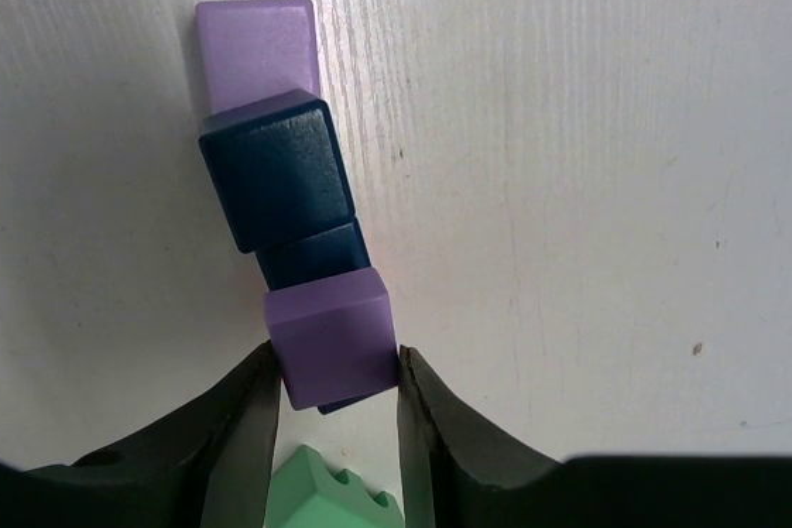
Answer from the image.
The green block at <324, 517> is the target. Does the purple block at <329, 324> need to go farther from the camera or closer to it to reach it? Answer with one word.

Farther.

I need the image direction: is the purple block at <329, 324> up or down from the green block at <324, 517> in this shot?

Up.

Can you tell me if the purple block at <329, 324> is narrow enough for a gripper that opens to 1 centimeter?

No.

